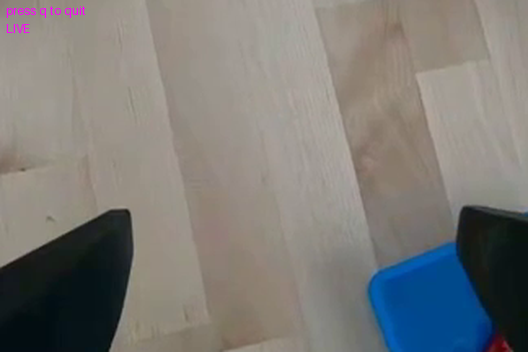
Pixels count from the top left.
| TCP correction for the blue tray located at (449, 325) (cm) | 9.4 right / 13.4 down |
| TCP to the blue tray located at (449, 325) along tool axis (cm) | 13.5 |
